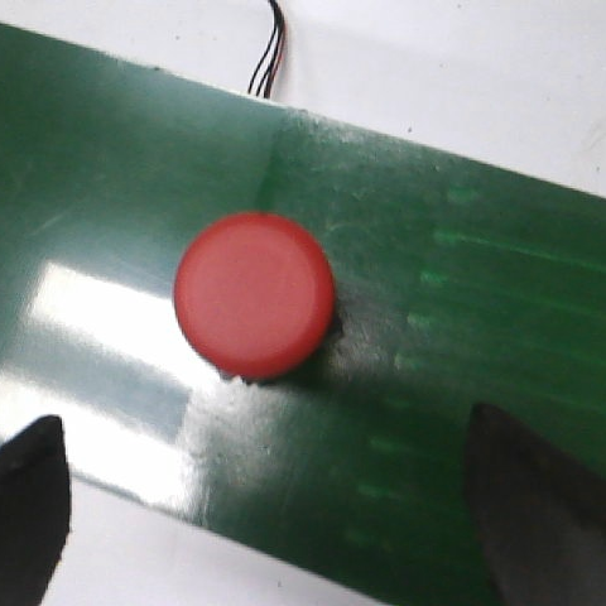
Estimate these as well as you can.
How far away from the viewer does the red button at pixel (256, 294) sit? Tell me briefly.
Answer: From the viewpoint of this photo, the red button at pixel (256, 294) is 145mm away.
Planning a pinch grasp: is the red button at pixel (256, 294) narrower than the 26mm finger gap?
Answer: nope
